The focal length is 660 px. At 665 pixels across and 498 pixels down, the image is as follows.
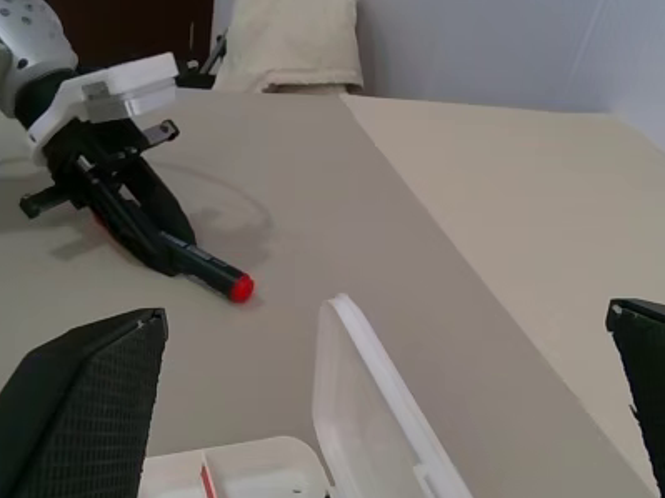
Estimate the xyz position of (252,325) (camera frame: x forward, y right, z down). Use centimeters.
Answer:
(38.0, -4.6, 4.4)

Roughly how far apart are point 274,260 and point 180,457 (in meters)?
0.179

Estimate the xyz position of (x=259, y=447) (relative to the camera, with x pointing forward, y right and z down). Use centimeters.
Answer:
(30.2, -3.4, 9.2)

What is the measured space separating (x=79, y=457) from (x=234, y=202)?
443 millimetres

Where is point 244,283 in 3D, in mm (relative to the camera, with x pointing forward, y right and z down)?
(386, -52, 21)

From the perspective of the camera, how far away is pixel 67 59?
403mm

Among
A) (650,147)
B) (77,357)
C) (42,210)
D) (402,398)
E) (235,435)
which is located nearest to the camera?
(77,357)

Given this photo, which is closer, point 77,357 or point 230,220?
point 77,357

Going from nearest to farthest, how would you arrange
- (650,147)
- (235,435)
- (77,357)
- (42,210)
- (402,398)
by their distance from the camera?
(77,357) → (402,398) → (235,435) → (42,210) → (650,147)

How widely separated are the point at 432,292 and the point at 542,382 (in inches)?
3.90

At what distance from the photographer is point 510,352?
1.358 ft

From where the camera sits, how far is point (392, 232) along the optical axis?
0.518 m

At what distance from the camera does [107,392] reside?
0.257ft

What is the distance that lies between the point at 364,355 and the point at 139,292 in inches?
7.22

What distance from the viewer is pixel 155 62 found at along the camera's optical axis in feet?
1.215

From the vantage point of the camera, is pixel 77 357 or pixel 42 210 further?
pixel 42 210

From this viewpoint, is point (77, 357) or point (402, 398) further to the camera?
point (402, 398)

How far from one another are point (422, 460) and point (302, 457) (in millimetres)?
100

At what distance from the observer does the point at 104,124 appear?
38.5 cm

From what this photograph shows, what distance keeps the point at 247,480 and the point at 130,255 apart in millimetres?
183

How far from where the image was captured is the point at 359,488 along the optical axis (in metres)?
0.270

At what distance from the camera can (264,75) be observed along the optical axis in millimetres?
1060

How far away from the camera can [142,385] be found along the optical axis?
0.301ft
